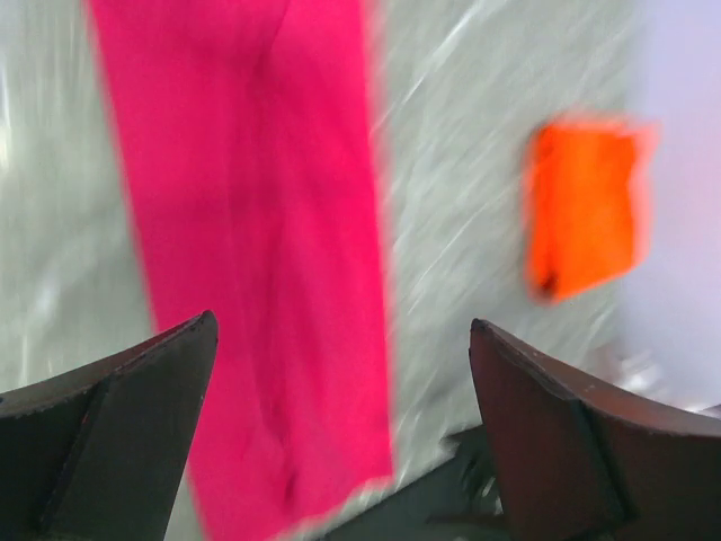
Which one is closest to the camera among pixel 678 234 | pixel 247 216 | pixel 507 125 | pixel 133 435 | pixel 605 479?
pixel 605 479

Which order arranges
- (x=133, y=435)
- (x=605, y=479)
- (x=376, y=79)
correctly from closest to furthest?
1. (x=605, y=479)
2. (x=133, y=435)
3. (x=376, y=79)

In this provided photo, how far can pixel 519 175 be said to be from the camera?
516 mm

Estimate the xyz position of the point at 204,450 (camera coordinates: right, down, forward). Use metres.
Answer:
(-0.115, 0.132, 0.327)

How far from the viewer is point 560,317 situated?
23.98 inches

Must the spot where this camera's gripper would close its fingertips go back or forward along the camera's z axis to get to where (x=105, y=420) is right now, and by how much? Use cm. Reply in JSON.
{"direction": "back", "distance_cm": 6.4}

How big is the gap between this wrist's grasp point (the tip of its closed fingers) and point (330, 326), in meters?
0.24

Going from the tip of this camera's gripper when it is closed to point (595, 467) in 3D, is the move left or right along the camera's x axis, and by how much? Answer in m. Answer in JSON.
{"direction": "right", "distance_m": 0.043}

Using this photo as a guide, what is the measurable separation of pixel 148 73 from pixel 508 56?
1.235 ft

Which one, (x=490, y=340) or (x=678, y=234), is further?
(x=678, y=234)

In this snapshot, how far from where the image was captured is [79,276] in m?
0.27

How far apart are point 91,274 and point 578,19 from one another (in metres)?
0.61

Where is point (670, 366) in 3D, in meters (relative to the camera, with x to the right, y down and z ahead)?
(0.483, 0.145, 0.675)

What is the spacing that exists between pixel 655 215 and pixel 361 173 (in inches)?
19.89

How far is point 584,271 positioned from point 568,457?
1.764ft

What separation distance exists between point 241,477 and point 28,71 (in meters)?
0.31

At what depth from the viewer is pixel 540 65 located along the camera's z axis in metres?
0.51

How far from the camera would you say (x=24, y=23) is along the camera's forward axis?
24.2 centimetres

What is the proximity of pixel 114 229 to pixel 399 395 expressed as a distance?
0.981 feet

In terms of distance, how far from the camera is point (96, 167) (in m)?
0.27

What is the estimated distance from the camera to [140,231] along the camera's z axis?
28.8 cm

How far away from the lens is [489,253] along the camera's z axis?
501 mm

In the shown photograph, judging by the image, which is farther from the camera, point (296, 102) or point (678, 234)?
point (678, 234)

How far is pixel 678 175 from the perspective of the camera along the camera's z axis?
0.61m

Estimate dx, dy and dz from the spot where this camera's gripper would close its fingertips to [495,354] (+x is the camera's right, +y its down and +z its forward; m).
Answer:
(0.043, 0.004, -0.029)

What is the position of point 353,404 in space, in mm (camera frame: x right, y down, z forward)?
(-5, 121, 410)

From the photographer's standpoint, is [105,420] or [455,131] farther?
[455,131]
